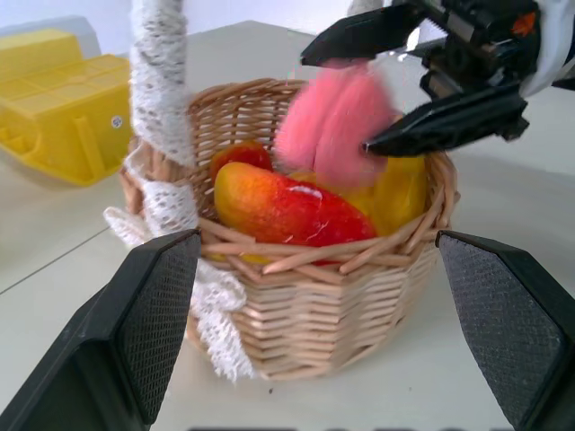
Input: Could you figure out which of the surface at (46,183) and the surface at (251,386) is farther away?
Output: surface at (46,183)
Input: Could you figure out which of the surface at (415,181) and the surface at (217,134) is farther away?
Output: surface at (217,134)
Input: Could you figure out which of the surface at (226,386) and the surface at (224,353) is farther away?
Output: surface at (226,386)
